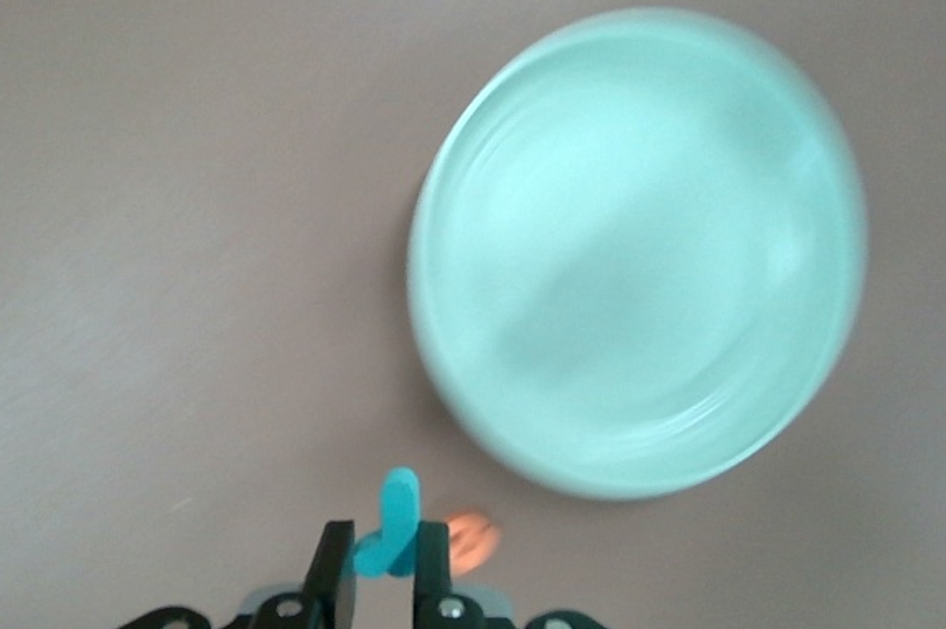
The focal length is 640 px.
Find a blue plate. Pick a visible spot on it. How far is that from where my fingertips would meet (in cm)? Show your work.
Where the fingertips would meet: at (388, 562), depth ≈ 16.4 cm
Blue plate: at (636, 246), depth ≈ 28.8 cm
Forward = object depth − fingertip depth = 28.8 − 16.4 = 12.4 cm
Right of the fingertips ≈ 10.4 cm
Down from the fingertips ≈ -9.8 cm
Straight-line distance = √(forward² + right² + down²) = √(12.4² + 10.4² + (-9.8)²) = 18.9 cm
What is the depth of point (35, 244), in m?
0.26
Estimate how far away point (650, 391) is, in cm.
29.5
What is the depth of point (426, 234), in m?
0.26
